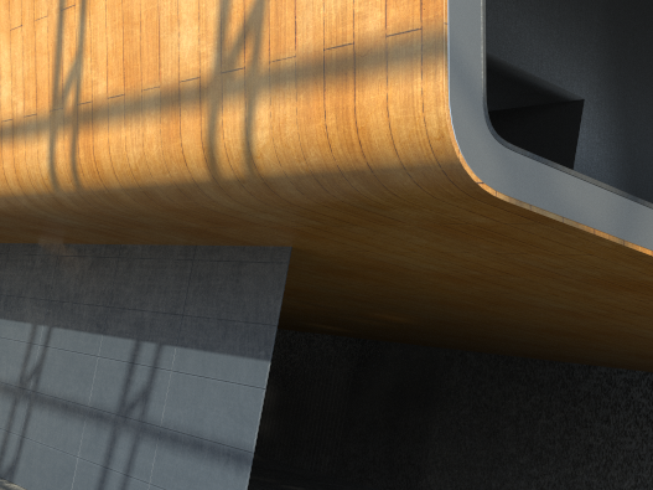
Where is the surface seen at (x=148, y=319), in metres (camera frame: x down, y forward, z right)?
(0.79, 11.55, -1.91)

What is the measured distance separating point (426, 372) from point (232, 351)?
13.4m

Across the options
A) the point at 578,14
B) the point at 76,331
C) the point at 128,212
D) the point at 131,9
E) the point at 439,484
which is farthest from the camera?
the point at 439,484

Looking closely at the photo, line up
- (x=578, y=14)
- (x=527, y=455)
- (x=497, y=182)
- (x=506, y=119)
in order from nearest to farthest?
(x=497, y=182) → (x=578, y=14) → (x=506, y=119) → (x=527, y=455)

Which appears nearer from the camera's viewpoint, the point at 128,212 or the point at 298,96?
the point at 298,96

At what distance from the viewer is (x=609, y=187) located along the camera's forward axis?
6850 millimetres

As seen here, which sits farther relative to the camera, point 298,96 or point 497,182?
point 298,96

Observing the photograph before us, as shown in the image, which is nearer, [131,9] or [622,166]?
[131,9]

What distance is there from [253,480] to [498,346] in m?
5.41

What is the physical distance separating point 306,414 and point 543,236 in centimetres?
1927

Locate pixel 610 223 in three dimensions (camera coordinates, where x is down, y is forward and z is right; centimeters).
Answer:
(-13, 686, 174)

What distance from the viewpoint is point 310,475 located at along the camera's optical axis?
2369cm

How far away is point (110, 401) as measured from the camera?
11.8m

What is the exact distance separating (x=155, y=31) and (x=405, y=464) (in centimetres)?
1620

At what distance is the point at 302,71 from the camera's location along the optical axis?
6929mm

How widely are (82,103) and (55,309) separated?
466 centimetres

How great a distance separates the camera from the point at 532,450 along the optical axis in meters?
20.6

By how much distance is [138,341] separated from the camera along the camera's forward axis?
11.6 metres

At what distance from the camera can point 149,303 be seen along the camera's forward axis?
11610mm

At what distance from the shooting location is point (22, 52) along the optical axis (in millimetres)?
10306

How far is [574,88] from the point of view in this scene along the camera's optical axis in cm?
1580

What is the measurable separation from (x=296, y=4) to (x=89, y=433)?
666cm

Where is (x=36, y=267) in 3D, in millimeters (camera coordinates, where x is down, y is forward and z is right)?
(291, 14067, -3786)
